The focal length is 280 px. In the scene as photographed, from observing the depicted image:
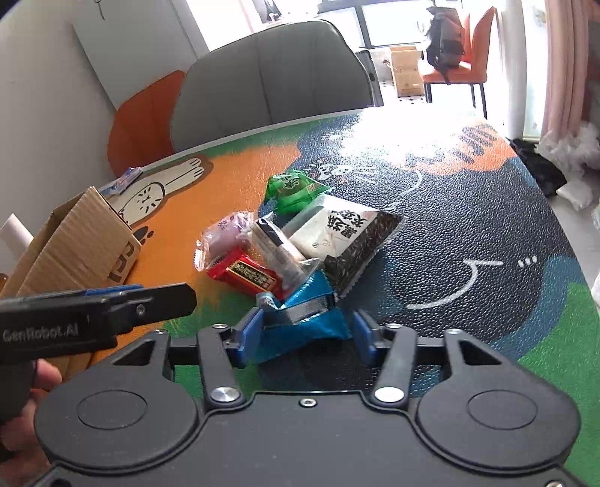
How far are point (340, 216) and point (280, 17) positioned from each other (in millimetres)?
2855

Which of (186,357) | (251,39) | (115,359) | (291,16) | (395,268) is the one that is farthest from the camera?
(291,16)

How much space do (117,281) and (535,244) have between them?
1.238ft

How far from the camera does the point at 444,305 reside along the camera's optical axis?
0.503 ft

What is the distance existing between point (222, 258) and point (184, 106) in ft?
1.72

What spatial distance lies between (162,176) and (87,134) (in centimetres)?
75.6

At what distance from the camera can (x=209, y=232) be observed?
0.756 feet

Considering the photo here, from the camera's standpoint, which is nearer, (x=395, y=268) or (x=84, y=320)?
(x=84, y=320)

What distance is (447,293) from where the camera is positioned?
0.16m

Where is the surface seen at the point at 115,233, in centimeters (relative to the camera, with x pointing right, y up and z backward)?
(-20.1, 1.5, -24.0)

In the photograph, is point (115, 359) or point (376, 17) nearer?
point (115, 359)

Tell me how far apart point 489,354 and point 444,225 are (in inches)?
5.60

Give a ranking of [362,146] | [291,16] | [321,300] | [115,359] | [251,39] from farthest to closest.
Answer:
[291,16], [251,39], [362,146], [321,300], [115,359]

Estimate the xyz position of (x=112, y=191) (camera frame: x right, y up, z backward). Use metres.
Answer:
(-0.397, 0.115, -0.459)

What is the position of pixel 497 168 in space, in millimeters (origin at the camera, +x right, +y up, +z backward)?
(180, 76, -215)

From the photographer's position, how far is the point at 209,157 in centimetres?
40.8

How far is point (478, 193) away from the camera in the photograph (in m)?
0.20

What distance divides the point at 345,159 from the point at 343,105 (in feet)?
0.86

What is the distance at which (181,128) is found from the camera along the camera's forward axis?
56.1 centimetres

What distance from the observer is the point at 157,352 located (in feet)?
0.23

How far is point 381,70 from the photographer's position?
2.35m

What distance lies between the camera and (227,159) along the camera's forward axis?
1.237 ft
